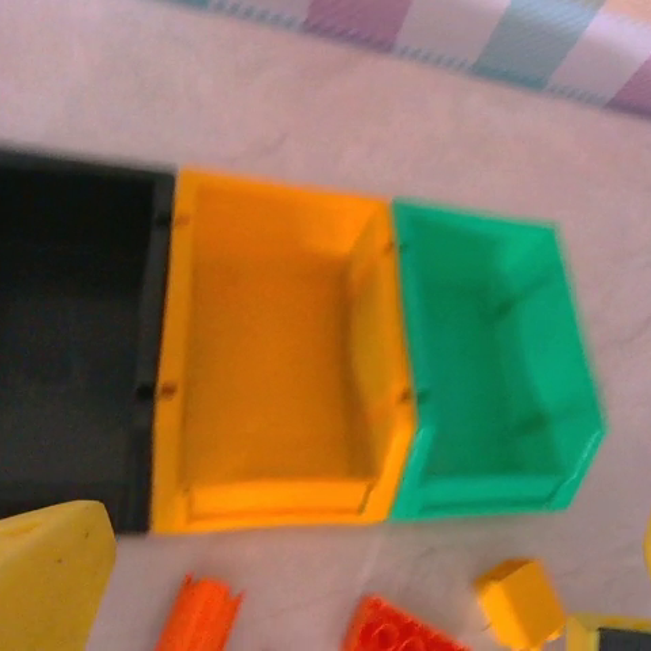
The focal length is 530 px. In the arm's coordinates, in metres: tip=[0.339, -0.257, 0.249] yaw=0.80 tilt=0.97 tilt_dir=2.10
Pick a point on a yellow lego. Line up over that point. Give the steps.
Yellow lego: at (518, 597)
Spot straight below the gripper: (223, 573)
Error right in the image ≈ 0.160 m
Error up in the image ≈ -0.012 m
Image right, in the arm's axes = (cos(yaw), sin(yaw)) = (cos(0.80), sin(0.80)) = (0.697, 0.717)
Image up, in the arm's axes = (-sin(yaw), cos(yaw)) = (-0.717, 0.697)
Move = error right × image right + error up × image up = 0.160 × (0.697, 0.717) + (-0.012) × (-0.717, 0.697) = (0.120, 0.106) m
Target = tip + move = (0.339, -0.257) + (0.120, 0.106) = (0.459, -0.151) m
Distance to move = √(0.120² + 0.106²) = 0.160 m
Already lined up (within 0.02 m)? 0.160 ≥ 0.02, so no
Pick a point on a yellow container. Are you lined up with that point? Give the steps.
Yellow container: at (286, 403)
Spot straight below the gripper: (223, 573)
Error right in the image ≈ 0.025 m
Error up in the image ≈ 0.096 m
Image right, in the arm's axes = (cos(yaw), sin(yaw)) = (cos(0.80), sin(0.80)) = (0.697, 0.717)
Image up, in the arm's axes = (-sin(yaw), cos(yaw)) = (-0.717, 0.697)
Move = error right × image right + error up × image up = 0.025 × (0.697, 0.717) + 0.096 × (-0.717, 0.697) = (-0.051, 0.085) m
Target = tip + move = (0.339, -0.257) + (-0.051, 0.085) = (0.288, -0.172) m
Distance to move = √((-0.051)² + 0.085²) = 0.099 m
Lined up (within 0.02 m)? 0.099 ≥ 0.02, so no
